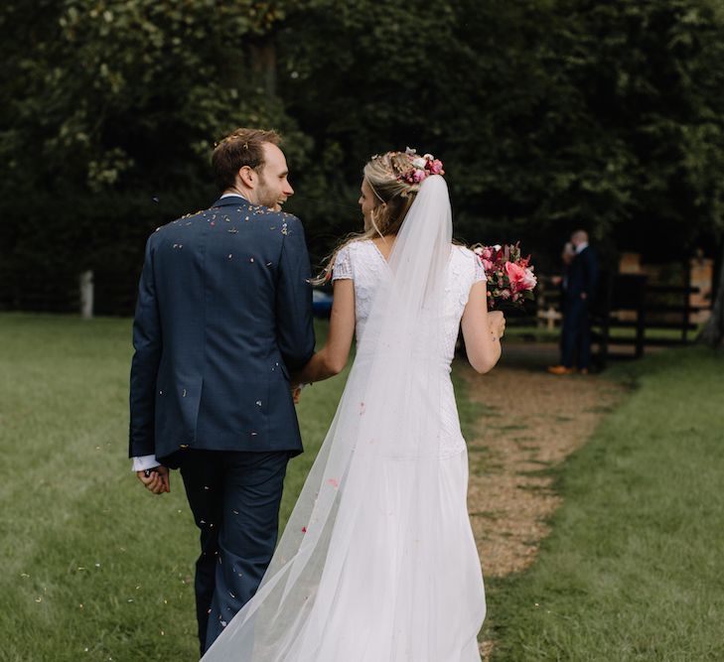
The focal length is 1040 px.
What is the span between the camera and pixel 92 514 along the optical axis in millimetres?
6402

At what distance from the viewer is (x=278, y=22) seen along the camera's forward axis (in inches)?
696

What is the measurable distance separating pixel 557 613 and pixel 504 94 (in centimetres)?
1170

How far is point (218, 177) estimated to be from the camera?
379cm

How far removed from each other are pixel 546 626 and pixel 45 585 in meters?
2.44

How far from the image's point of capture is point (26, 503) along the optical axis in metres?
6.57

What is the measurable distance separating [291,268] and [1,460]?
16.2ft

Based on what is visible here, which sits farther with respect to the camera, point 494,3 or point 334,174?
point 334,174

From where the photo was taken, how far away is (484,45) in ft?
55.3

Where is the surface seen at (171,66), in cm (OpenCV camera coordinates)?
(-311, -431, 1697)

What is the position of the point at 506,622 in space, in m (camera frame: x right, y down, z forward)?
(0.68, 1.39, 4.94)

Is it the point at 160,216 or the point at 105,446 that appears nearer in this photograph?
the point at 105,446

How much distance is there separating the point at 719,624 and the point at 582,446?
15.1ft

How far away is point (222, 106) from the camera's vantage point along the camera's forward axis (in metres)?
15.9

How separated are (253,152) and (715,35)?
39.2ft

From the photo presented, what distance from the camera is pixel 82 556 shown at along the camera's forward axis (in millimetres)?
5605

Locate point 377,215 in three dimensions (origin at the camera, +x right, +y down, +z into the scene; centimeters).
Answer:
(6, -41, 370)

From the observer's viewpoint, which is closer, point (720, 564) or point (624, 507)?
point (720, 564)

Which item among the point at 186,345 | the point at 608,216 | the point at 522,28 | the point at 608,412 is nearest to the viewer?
the point at 186,345

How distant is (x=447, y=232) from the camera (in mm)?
3686

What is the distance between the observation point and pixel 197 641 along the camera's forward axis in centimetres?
469

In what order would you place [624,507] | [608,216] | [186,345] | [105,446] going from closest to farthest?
[186,345] < [624,507] < [105,446] < [608,216]

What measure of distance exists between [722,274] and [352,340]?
51.4 feet
